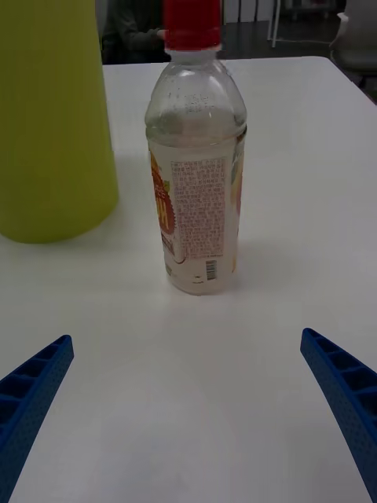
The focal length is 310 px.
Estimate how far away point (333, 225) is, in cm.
33.2
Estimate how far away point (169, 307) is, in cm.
27.0
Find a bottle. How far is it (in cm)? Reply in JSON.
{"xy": [199, 180], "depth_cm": 20.2}
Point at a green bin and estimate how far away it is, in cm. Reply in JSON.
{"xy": [53, 125], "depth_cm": 26.6}
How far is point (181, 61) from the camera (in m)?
0.170
